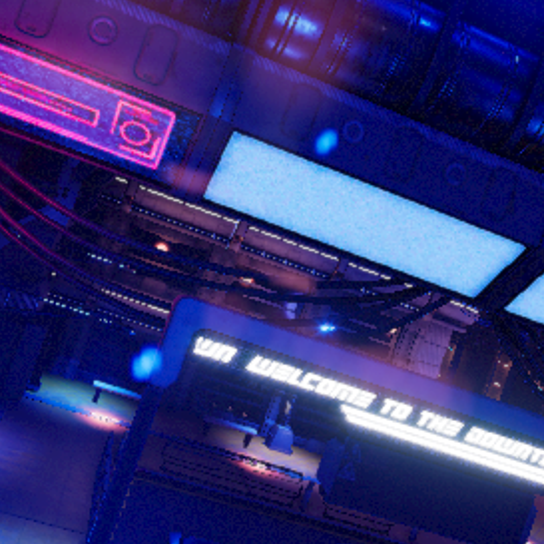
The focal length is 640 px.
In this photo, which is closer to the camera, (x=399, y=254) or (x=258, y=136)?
(x=258, y=136)

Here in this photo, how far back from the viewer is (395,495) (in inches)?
295

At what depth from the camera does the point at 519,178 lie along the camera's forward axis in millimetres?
8980

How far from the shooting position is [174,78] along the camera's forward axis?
786 cm

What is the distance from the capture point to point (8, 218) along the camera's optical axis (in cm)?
870

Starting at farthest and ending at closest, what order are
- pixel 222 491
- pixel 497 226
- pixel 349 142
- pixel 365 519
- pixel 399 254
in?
1. pixel 365 519
2. pixel 222 491
3. pixel 399 254
4. pixel 497 226
5. pixel 349 142

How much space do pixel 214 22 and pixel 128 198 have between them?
63.2 feet

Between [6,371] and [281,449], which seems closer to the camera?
[6,371]

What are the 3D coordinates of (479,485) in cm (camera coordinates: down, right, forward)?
(246, 240, 769)

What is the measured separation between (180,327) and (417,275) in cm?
452

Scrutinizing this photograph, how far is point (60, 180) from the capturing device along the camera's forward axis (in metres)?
12.0

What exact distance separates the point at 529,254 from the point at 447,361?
54114mm

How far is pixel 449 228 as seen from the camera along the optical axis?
30.0 ft

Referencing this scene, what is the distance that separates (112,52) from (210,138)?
1.61 metres

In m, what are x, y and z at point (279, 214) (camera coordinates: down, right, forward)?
(-0.86, 0.10, 9.23)

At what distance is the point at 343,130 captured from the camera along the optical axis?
8.38m

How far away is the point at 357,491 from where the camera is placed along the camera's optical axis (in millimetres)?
7381

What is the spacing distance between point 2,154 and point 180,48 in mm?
4600

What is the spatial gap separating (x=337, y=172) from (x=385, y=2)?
240 cm

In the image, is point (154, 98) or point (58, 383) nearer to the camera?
point (154, 98)

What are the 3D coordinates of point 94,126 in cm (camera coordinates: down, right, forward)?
(-197, -238, 836)

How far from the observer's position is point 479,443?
25.3 feet

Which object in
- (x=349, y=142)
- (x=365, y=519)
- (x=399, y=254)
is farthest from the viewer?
(x=365, y=519)
